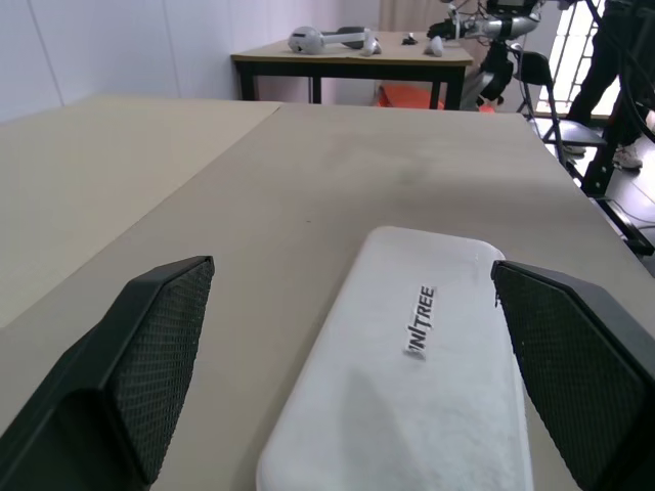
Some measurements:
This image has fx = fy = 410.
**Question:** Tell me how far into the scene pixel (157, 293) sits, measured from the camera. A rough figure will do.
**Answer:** 7 centimeters.

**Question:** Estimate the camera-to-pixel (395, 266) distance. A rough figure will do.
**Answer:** 25 centimeters.

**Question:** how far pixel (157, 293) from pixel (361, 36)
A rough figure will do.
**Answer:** 133 centimeters.

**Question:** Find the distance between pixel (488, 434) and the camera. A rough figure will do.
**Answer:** 14 centimeters.

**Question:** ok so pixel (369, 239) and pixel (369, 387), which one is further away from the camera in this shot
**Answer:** Pixel (369, 239).

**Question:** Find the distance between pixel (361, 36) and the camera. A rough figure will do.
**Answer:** 122 centimeters.

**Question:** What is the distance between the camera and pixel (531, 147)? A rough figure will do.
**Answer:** 52 centimeters.

